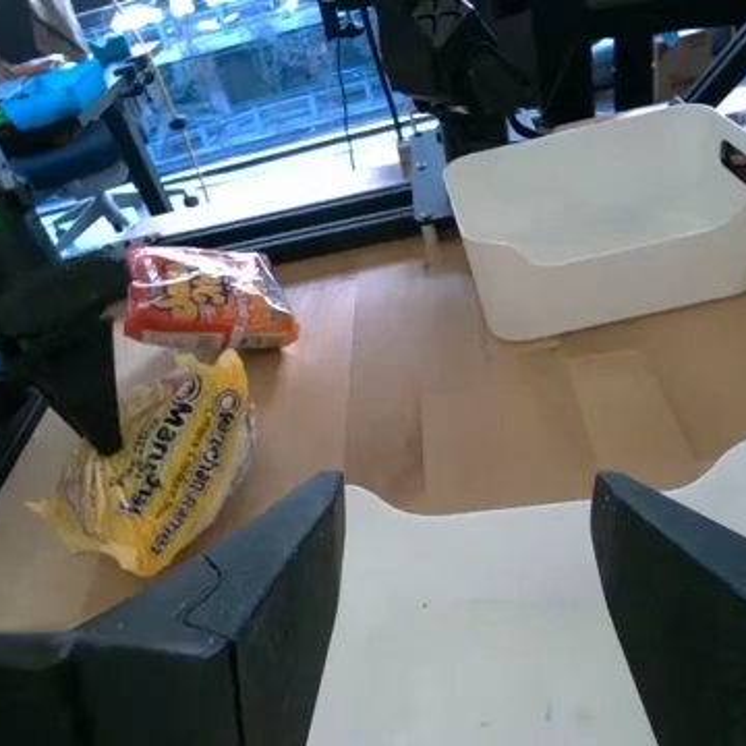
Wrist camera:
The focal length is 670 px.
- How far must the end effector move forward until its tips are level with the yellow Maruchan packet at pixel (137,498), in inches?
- Approximately 8.2 inches
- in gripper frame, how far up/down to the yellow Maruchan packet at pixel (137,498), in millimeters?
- Down 121 millimeters
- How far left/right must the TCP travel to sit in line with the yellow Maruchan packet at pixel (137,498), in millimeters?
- Left 150 millimeters
